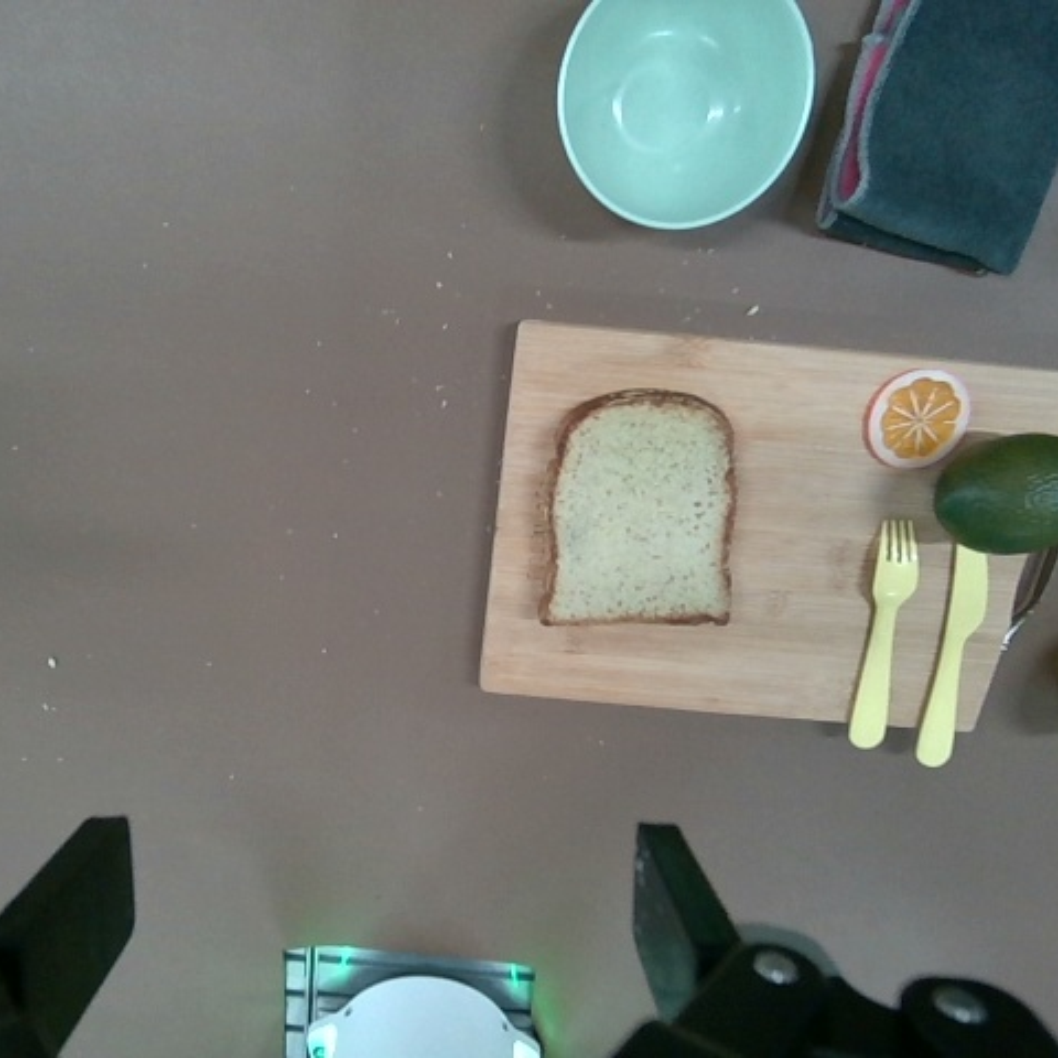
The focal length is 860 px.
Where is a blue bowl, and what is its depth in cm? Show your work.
Position in the image: (686, 98)
Opposite edges: (558, 114), (807, 114)
Span in pixels = 807 − 558 = 249 px
True span ≈ 11.7 cm
Distance = focal length × true span ÷ span in pixels = 860 × 11.7 ÷ 249 = 40.4 cm
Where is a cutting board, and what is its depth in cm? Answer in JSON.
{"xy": [818, 497], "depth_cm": 50.4}
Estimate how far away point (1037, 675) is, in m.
0.555
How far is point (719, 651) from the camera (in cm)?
54.4
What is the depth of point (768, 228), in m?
0.467
